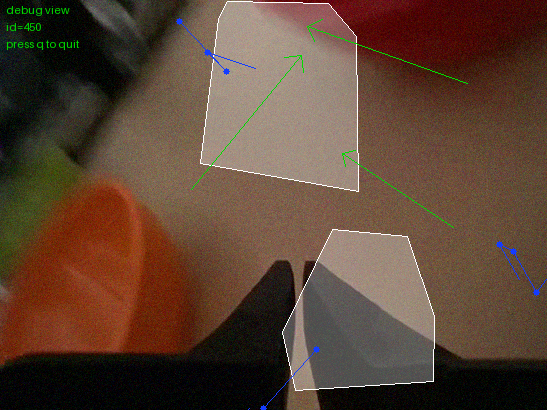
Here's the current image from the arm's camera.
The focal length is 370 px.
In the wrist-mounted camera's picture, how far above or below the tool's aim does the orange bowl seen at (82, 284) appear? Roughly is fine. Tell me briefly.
Around 0.17 m down, I think.
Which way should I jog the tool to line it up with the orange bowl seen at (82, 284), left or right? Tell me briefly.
Left.
